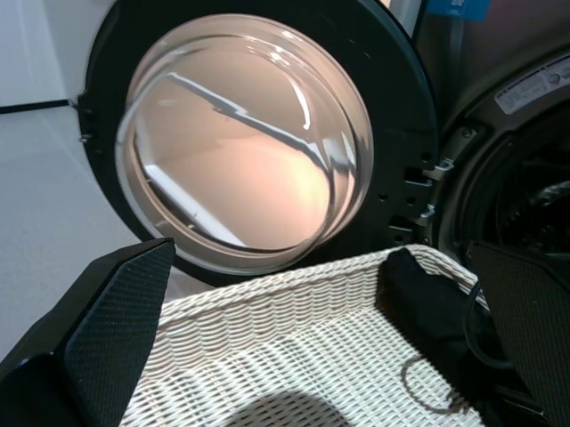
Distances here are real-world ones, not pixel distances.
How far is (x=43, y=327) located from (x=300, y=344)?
0.301 meters

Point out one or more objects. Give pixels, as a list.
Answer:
- round glass door (249, 142)

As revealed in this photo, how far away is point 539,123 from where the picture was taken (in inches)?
13.03

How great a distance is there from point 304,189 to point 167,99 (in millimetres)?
167

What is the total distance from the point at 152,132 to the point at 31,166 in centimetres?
105.2

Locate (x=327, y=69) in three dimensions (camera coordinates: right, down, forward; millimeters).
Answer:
(40, -144, 335)

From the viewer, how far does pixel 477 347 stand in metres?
0.312

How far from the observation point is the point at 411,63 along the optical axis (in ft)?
1.071

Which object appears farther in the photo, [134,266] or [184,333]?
[184,333]

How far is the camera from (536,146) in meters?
0.339

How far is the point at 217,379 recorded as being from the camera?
0.290 metres

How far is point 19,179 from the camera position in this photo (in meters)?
1.078

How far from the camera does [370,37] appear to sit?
319 millimetres

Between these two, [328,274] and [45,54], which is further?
[45,54]

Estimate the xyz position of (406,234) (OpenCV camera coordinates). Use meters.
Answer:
(0.149, 0.019, 0.430)

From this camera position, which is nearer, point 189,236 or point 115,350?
point 115,350

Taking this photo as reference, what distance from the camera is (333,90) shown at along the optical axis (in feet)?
1.115

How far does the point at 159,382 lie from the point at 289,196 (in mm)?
214
